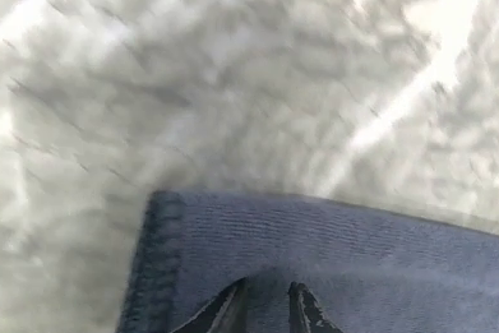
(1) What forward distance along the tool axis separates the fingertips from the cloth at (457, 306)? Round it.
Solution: Approximately 2 centimetres
